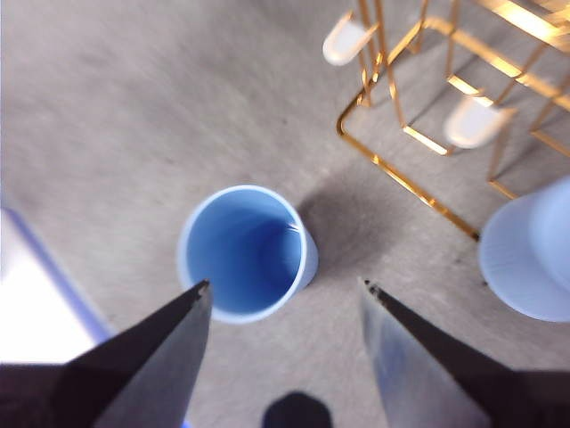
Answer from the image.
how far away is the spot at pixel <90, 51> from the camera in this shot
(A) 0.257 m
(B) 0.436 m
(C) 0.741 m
(B)
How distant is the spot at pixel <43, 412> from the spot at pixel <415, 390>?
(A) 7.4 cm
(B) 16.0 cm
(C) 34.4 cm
(A)
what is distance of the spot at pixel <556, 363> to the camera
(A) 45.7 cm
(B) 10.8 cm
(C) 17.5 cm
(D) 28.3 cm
(D)
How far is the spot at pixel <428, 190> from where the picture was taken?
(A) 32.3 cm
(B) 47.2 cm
(A)
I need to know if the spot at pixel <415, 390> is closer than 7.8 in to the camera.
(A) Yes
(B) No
(A)
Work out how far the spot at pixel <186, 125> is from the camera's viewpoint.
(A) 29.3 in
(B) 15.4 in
(B)
